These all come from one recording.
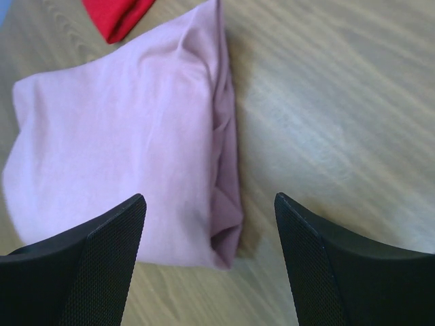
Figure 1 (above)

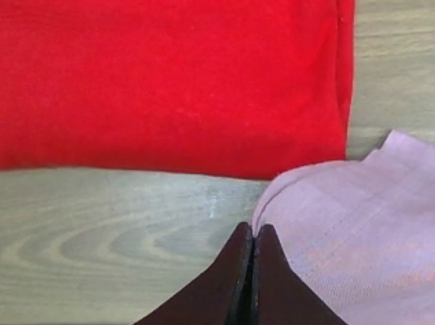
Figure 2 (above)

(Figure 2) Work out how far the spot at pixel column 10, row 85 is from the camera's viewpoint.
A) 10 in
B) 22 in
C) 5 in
A) 10 in
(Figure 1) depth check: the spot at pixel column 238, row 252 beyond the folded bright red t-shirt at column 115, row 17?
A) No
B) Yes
A) No
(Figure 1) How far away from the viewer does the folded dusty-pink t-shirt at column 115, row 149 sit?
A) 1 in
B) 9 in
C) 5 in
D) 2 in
B) 9 in
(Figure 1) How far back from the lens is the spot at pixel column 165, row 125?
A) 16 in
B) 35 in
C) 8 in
C) 8 in
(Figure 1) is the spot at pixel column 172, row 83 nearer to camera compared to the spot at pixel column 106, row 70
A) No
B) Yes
B) Yes
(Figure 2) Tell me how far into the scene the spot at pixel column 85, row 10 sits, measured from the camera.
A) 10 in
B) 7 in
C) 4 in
A) 10 in
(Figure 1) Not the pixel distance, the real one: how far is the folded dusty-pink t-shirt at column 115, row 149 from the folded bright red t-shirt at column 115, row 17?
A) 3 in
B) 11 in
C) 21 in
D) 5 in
D) 5 in
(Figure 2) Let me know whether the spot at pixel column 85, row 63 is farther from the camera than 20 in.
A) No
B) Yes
A) No
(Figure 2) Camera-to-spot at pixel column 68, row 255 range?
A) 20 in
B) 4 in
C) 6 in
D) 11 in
D) 11 in
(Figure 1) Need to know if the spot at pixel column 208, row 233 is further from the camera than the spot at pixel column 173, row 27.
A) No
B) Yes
A) No
